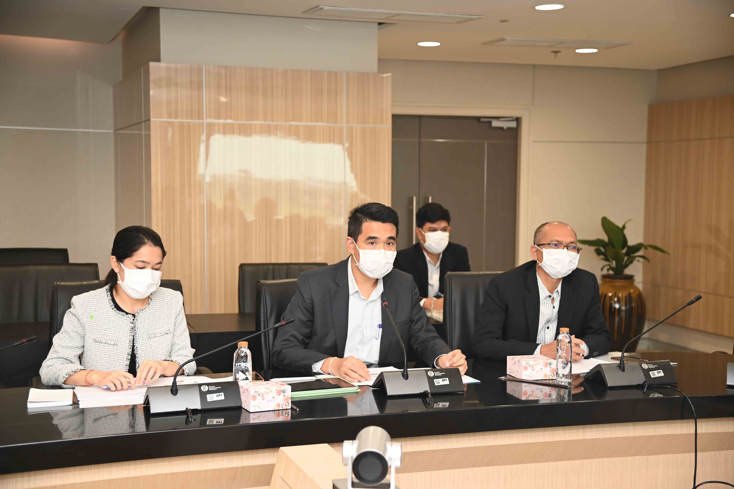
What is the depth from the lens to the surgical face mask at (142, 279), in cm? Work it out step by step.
Edge pixels: (118, 277), (159, 285)
Real size across the line of sight ≈ 14.6 cm
Apparent size = √((159 - 118)² + (285 - 277)²) = 42 px
Focal length ≈ 1020 px
Depth = focal length × real size / apparent size = 1020 × 14.6 / 42 = 354.6 cm
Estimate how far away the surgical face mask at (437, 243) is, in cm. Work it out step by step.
Edge pixels: (423, 242), (448, 242)
Real size across the line of sight ≈ 12.6 cm
Apparent size = 448 - 423 = 25 px
Depth = focal length × real size / apparent size = 1020 × 12.6 / 25 = 514.1 cm
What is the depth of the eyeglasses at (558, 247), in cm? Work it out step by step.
Edge pixels: (534, 244), (579, 252)
Real size across the line of sight ≈ 17.6 cm
Apparent size = √((579 - 534)² + (252 - 244)²) = 46 px
Depth = focal length × real size / apparent size = 1020 × 17.6 / 46 = 390.3 cm
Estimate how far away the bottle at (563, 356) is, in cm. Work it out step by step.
Edge pixels: (565, 327), (564, 384)
Real size across the line of sight ≈ 18.9 cm
Apparent size = √((565 - 564)² + (384 - 327)²) = 57 px
Depth = focal length × real size / apparent size = 1020 × 18.9 / 57 = 338.2 cm
